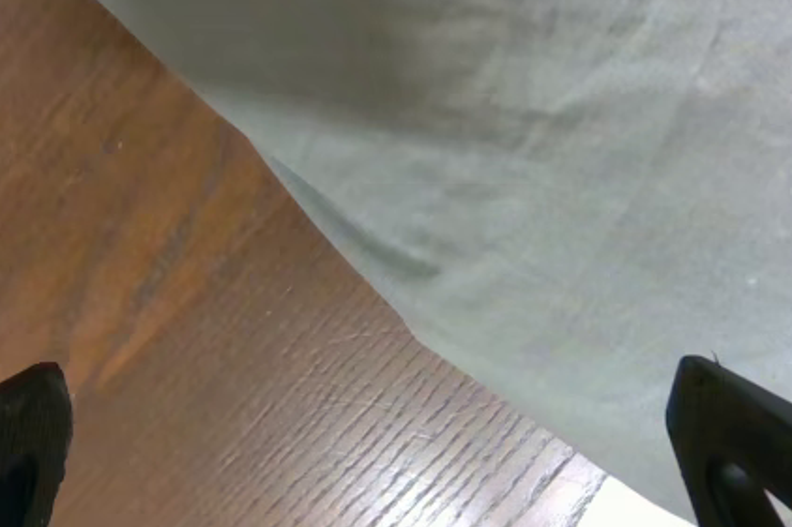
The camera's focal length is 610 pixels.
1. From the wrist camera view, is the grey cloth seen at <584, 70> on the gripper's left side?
no
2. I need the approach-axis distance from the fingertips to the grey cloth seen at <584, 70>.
0.11 metres
